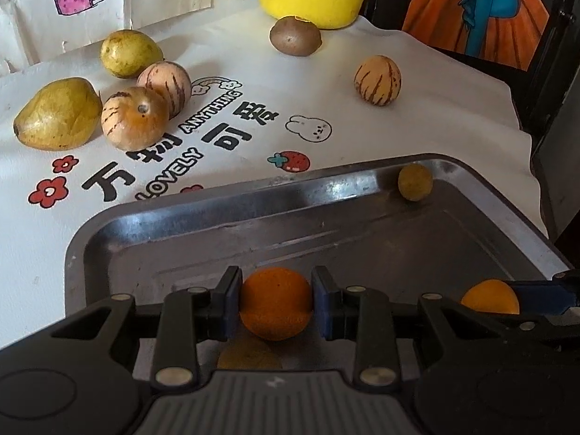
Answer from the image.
### Which is further into the scene, the white printed cloth or the lone striped melon?
the white printed cloth

### Which is further into the scene, the brown fruit or the orange?
the brown fruit

### What does the lone striped melon measure across?
0.049 m

